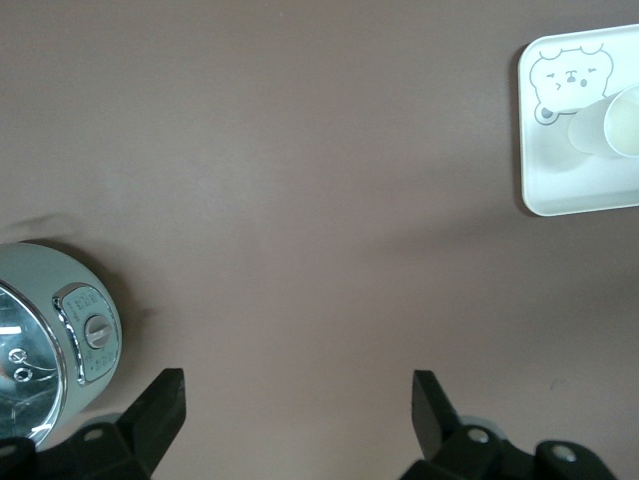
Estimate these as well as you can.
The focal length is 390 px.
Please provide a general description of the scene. The photo looks down on a plain, brownish-grey surface, with two dark gripper fingers visible along the bottom edge. A white tray bearing a line drawing of a bear's face lies at the upper right with a white cup on it. At the left edge is a rounded, pale green appliance with a knob and a transparent, glass-like section.
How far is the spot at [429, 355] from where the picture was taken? 552 mm.
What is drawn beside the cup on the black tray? The tray is white, and the drawing is a bear's face.
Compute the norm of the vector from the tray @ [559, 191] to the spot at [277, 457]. 554 mm.
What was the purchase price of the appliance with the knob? The price cannot be determined from the photo.
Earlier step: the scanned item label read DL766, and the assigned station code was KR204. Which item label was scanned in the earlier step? The item label was DL766.
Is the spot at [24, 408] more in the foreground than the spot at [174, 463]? Yes.
